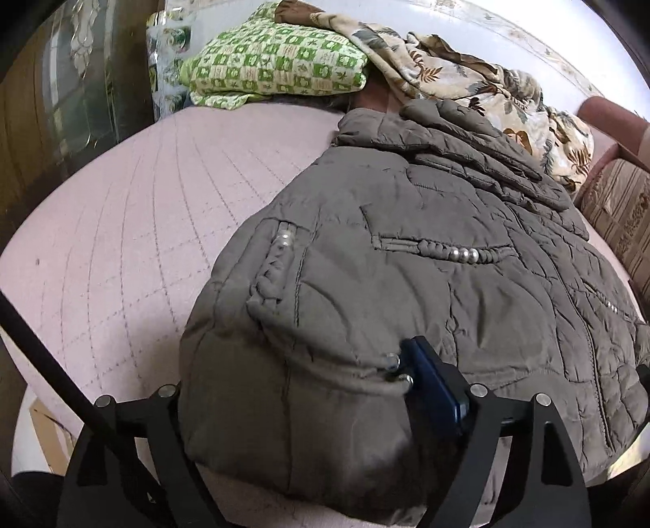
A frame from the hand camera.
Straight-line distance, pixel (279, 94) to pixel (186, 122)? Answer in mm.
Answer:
267 millimeters
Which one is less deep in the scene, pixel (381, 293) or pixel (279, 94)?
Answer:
pixel (381, 293)
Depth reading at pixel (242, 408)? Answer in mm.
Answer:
77 millimeters
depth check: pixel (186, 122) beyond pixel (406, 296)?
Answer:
yes
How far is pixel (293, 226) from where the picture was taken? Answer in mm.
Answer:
153 millimeters
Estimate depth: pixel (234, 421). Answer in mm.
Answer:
73 millimeters
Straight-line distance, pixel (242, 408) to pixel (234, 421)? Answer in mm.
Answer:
6 millimeters
